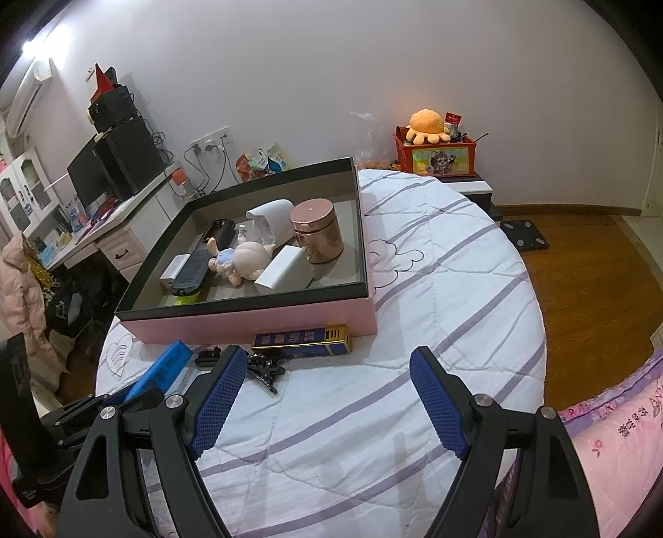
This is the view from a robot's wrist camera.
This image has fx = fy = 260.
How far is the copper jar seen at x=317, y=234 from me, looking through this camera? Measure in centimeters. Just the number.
24.2

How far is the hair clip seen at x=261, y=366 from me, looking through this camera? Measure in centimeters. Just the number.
19.5

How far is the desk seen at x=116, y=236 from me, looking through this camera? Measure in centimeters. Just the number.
84.6

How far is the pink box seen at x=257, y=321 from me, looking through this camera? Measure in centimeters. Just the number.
19.5

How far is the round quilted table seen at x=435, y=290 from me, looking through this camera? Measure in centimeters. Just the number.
21.1

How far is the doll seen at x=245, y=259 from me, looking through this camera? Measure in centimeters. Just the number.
24.9

